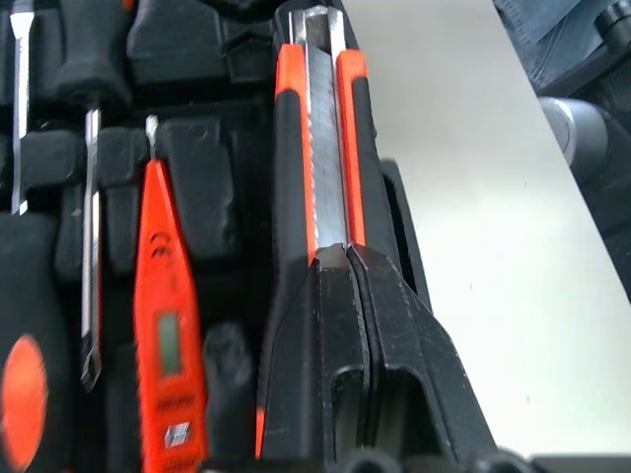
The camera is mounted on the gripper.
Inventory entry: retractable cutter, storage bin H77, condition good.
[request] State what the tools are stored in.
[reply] A molded black tool case
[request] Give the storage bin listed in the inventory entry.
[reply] The storage bin listed is H77.
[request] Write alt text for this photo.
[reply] A black gripper is positioned over a black and orange utility knife in a tool case.
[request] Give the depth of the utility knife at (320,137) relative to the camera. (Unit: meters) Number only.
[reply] 0.115
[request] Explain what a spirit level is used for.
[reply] A spirit level is used to check whether a surface is perfectly horizontal or vertical.
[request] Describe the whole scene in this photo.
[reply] A black gripper reaches over a utility knife with black and orange parts and a metal blade. To the left, screwdrivers and an orange tester with a small display sit in a molded black tool case. The case rests on a pale surface, with blue denim and some dark and grey objects at the upper right.
